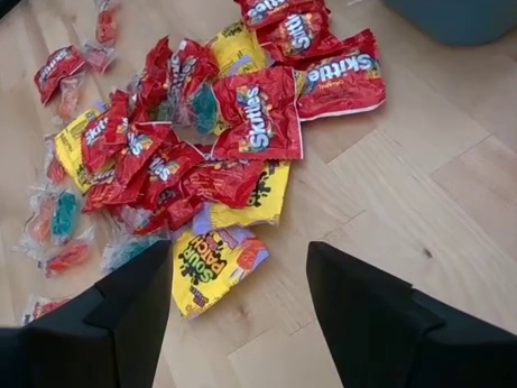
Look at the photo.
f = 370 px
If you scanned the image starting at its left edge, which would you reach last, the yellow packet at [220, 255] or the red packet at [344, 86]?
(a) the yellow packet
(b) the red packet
b
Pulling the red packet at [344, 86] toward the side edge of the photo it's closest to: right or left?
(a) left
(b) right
b
